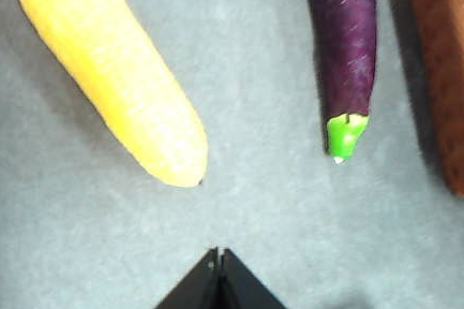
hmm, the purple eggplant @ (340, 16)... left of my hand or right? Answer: Right, that's it.
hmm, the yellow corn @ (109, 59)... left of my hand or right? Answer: Left, that's it.
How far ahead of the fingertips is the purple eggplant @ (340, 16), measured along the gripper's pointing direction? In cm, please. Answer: The purple eggplant @ (340, 16): 21.4 cm.
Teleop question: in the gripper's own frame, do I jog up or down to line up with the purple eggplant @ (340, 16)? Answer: It's up in the gripper's frame.
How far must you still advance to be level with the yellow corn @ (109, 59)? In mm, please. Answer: The yellow corn @ (109, 59) is 116 mm ahead.
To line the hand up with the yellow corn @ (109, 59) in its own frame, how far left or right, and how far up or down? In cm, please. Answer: The gripper should go 5.1 cm left and 3.9 cm up.
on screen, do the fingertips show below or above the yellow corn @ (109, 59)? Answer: The fingertips appear below the yellow corn @ (109, 59) in the picture.
